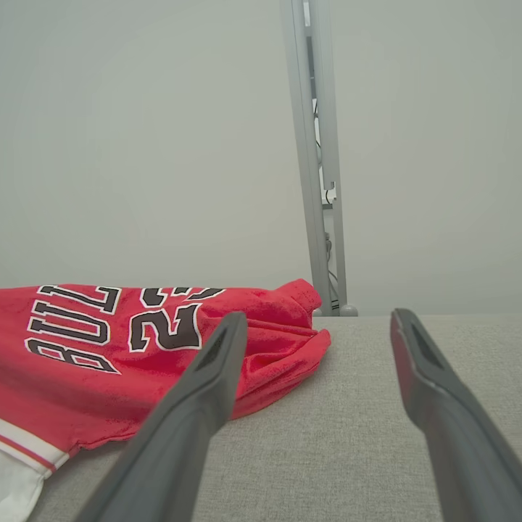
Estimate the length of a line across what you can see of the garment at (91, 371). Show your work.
Physical size ≈ 13.6 cm
Edges: (86, 285), (97, 446)
Size in pixels = √((97 - 86)² + (446 - 285)²) = 161 px
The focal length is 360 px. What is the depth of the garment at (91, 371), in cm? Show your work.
Distance from the camera = focal length · physical size / size in pixels = 360 · 13.6 / 161 = 30.4 cm
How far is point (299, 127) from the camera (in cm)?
63.3
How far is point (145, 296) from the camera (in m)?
0.321
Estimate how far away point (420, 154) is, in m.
0.621
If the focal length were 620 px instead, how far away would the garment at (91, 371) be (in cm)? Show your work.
Distance from the camera = focal length · physical size / size in pixels = 620 · 13.6 / 161 = 52.4 cm
